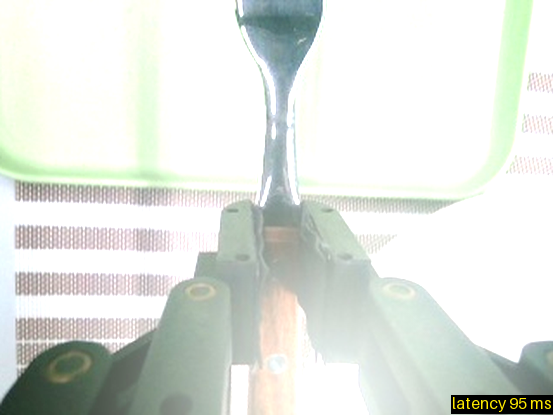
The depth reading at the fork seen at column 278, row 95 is 3.7in.
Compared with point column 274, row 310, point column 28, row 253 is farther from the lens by 3.1in.
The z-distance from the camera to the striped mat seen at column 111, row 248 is 6.9in.
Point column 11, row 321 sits 6.7in from the camera.
